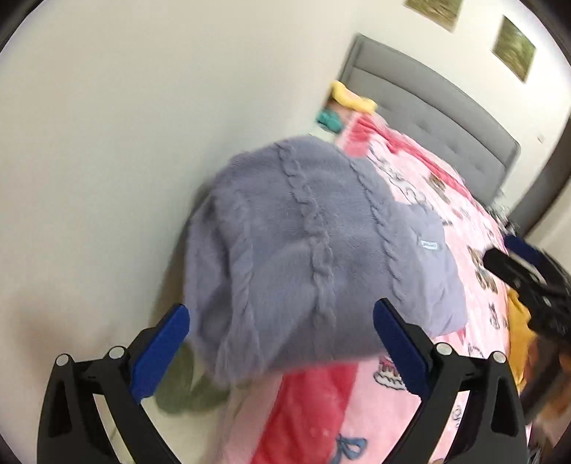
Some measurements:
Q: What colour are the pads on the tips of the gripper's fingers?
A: The pads on the gripper's fingertips are blue.
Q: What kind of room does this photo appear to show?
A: It appears to show a bedroom.
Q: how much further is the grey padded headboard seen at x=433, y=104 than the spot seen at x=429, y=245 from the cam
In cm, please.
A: 70.3
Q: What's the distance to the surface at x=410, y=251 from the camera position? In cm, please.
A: 17.2
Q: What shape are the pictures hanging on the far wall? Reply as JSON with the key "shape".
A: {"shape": "rectangular"}
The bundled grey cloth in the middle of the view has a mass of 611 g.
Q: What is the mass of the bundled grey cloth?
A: 611 g
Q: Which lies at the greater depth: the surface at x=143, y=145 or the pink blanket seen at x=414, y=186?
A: pink blanket seen at x=414, y=186
